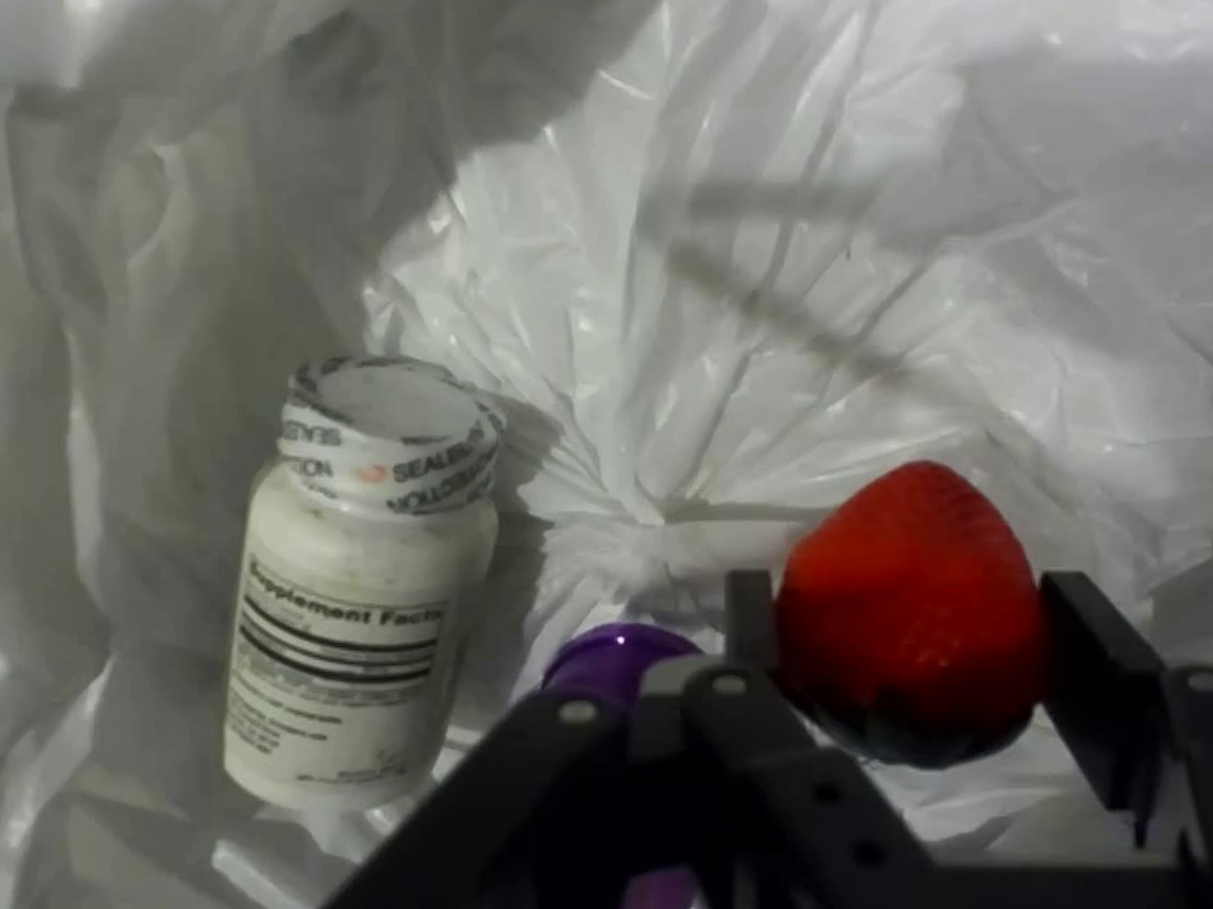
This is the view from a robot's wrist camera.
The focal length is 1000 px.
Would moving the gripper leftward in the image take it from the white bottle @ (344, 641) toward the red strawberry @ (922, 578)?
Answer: no
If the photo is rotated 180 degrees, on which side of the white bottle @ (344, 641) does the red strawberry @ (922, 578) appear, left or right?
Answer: left
